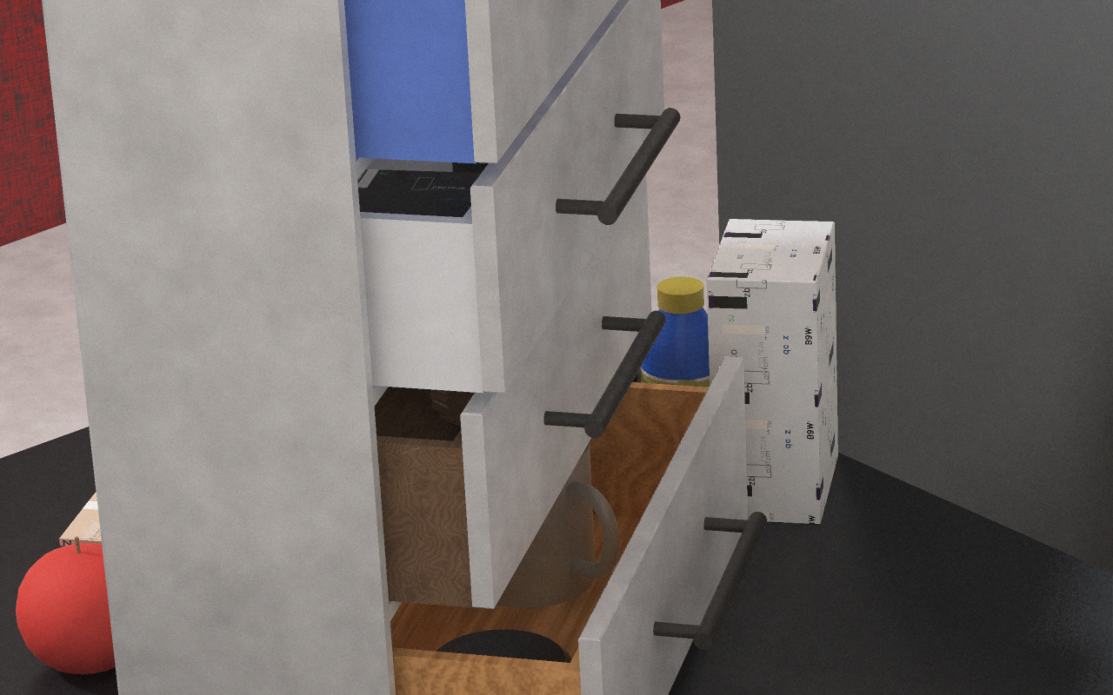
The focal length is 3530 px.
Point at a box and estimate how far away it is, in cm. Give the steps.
Pixel: (781, 358)
Endpoints: (770, 220), (774, 521)
Size in the image = sqrt((774 - 770)**2 + (521 - 220)**2) = 301 px
Physical size ~ 19.3 cm
Distance = focal length * physical size / size in the image = 3530 * 19.3 / 301 = 226.3 cm
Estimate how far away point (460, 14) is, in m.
1.735
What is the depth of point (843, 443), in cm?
274.4
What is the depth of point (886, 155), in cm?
260.6
